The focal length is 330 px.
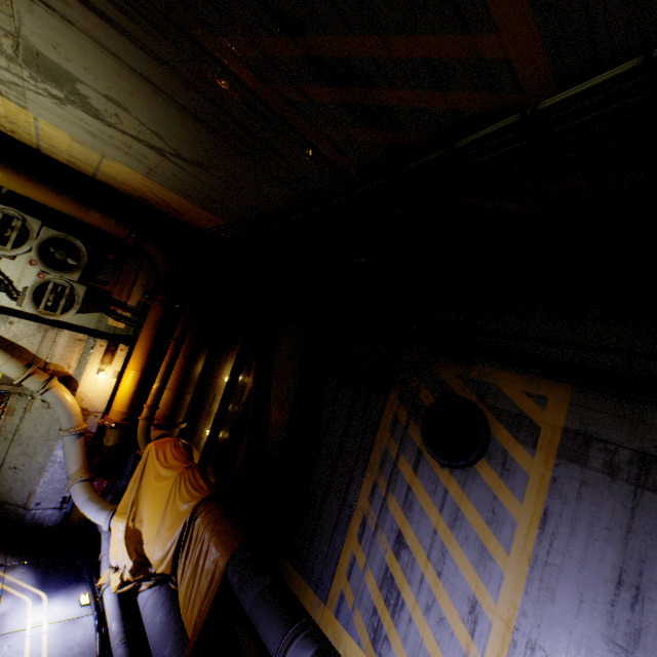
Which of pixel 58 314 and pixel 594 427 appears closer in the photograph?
pixel 594 427

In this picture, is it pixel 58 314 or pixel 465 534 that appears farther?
pixel 58 314

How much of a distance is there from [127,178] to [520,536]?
7893 millimetres

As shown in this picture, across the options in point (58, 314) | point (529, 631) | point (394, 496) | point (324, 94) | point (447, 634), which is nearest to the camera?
point (324, 94)

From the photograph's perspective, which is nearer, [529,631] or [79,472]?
[529,631]

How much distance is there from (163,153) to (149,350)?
4487 mm

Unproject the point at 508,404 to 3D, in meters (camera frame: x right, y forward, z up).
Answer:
(1.98, 3.61, -0.84)

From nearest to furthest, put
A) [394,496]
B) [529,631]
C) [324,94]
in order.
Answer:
[324,94], [529,631], [394,496]

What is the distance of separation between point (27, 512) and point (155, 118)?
7.97 m

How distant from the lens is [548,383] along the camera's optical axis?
11.2 ft

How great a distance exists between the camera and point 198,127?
376 cm

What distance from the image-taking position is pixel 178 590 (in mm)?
5383

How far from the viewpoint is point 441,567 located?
359cm

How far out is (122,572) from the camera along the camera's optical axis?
219 inches

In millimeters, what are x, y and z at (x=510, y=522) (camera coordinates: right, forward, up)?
(1816, 3273, -1928)

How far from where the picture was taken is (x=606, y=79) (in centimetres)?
180

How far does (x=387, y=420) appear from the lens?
4.64 m

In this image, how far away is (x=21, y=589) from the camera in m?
5.39

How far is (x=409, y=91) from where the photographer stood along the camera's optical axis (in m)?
2.44

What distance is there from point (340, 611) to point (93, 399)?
20.9ft

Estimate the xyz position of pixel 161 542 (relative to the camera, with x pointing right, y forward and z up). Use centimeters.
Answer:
(-279, 550, -358)

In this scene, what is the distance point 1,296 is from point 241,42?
7018 millimetres

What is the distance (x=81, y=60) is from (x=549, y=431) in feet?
19.5
